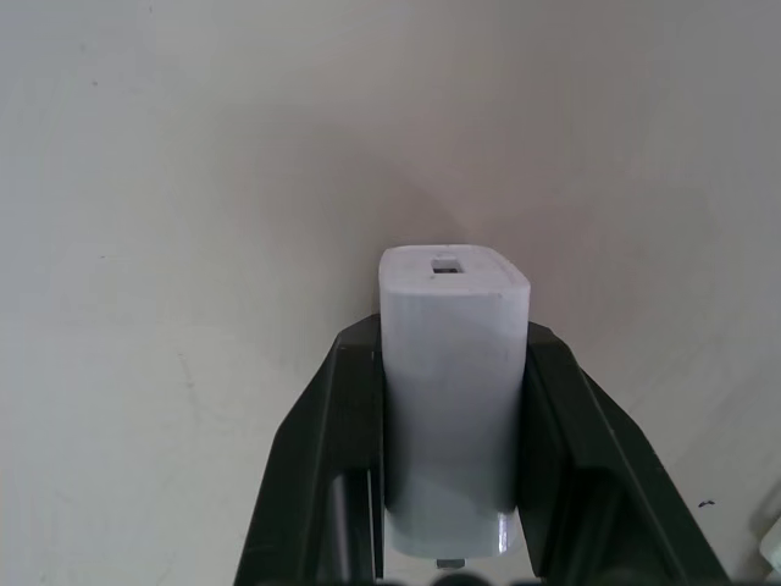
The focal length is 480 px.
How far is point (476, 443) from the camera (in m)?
0.073
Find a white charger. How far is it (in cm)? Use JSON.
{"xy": [455, 368], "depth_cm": 7.0}
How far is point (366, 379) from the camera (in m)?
0.071
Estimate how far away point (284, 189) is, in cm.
9.3
